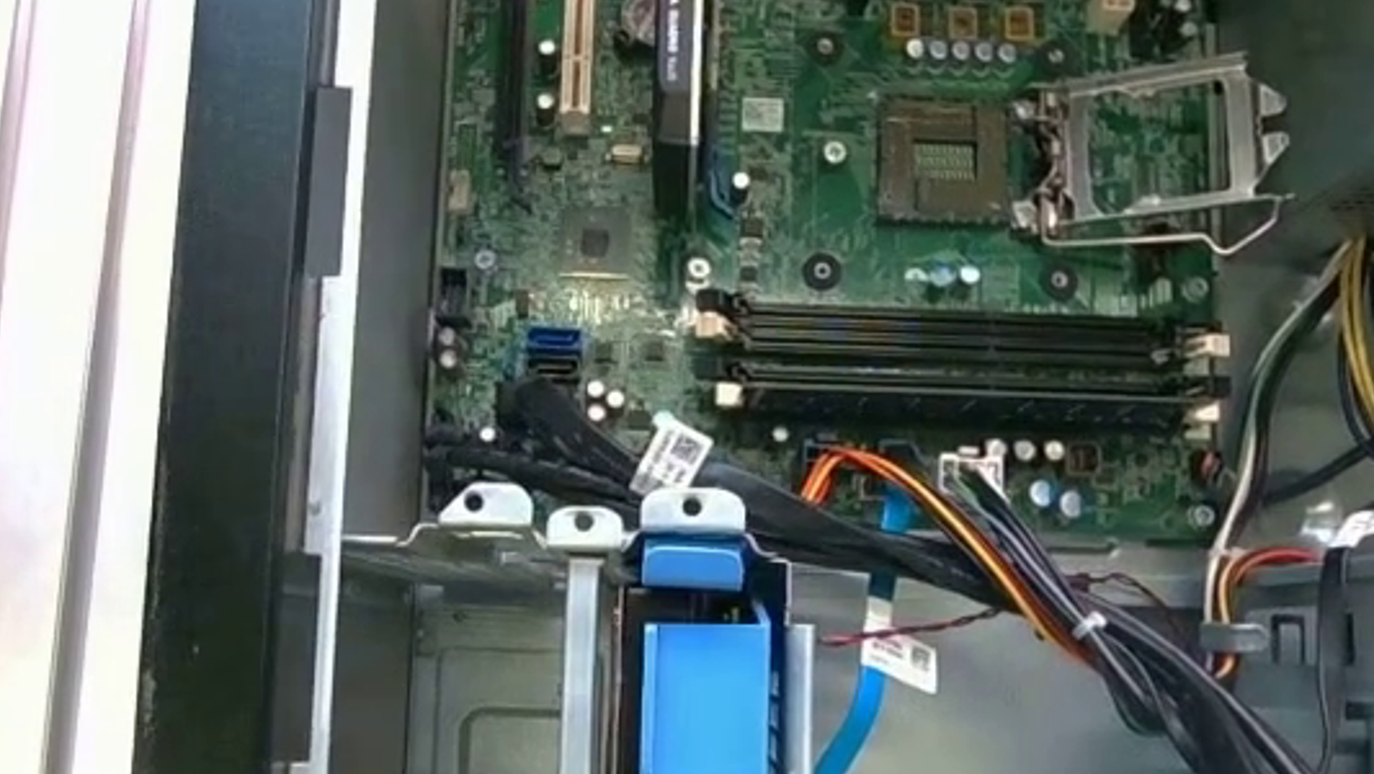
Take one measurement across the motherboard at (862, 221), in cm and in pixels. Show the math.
Physical span ~ 23.6 cm
Endpoints: (442, 221), (1192, 221)
Apparent span = 1192 - 442 = 750 px
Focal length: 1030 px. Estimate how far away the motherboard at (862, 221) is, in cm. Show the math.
Distance from the camera = focal length * physical span / apparent span = 1030 * 23.6 / 750 = 32.4 cm
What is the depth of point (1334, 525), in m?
0.322
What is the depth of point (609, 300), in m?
0.321
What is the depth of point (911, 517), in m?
0.277
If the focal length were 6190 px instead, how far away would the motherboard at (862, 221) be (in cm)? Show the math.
Distance from the camera = focal length * physical span / apparent span = 6190 * 23.6 / 750 = 194.8 cm
